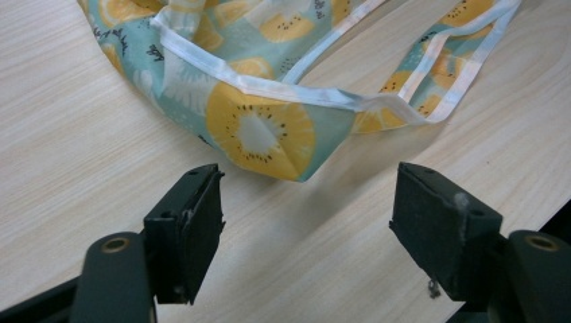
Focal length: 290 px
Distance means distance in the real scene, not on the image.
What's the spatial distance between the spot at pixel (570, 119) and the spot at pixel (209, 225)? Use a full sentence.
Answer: The straight-line distance between the spot at pixel (570, 119) and the spot at pixel (209, 225) is 0.182 meters.
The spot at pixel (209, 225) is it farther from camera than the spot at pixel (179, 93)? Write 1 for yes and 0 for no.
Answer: 0
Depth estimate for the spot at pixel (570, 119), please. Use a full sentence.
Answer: The estimated depth of the spot at pixel (570, 119) from the camera is 0.147 meters.
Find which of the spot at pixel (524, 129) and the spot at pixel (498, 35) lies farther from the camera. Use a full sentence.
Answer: Of the two, the spot at pixel (524, 129) and the spot at pixel (498, 35), the farther is the spot at pixel (498, 35).
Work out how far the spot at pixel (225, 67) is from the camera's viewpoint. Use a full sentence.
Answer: The spot at pixel (225, 67) appears at a camera distance of 0.108 meters.
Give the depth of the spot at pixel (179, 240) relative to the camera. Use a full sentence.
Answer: The spot at pixel (179, 240) appears at a camera distance of 0.067 meters.
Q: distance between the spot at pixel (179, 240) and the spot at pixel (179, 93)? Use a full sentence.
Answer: The spot at pixel (179, 240) and the spot at pixel (179, 93) are 0.071 meters apart.
